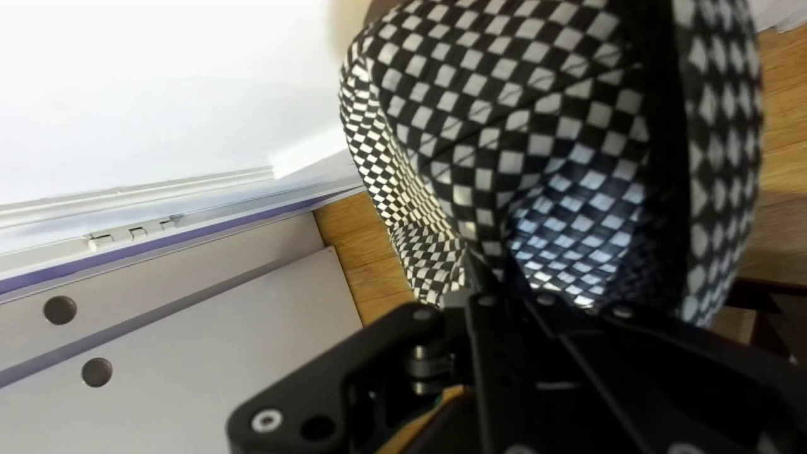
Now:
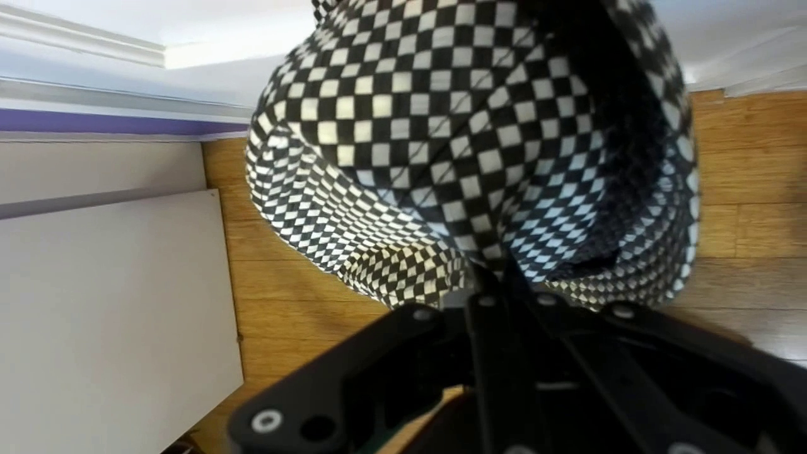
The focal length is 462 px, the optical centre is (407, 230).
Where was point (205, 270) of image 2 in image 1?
[338, 315]
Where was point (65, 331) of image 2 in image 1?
[248, 381]
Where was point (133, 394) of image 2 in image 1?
hidden
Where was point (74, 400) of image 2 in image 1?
hidden
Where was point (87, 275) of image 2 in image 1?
[254, 335]
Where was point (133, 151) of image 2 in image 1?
[264, 232]
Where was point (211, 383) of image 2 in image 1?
hidden
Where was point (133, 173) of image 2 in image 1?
[268, 249]
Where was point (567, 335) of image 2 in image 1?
on the gripper
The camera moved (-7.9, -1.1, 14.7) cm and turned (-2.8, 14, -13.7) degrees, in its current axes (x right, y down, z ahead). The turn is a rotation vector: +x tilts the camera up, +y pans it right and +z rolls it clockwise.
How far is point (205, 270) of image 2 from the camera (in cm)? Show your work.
Same point in image 1: (338, 315)
Lens distortion: small
Corrected for the turn = (338, 315) rotated by (2.8, -14, 13.7) degrees = (200, 263)
Disparity in y = 263 - 270 = -7 px, too small to triangulate
Depth by eye ≈ 142.1 cm
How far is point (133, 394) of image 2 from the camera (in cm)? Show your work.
Same point in image 1: hidden, so can't triangulate
Depth by eye ≈ 118.3 cm
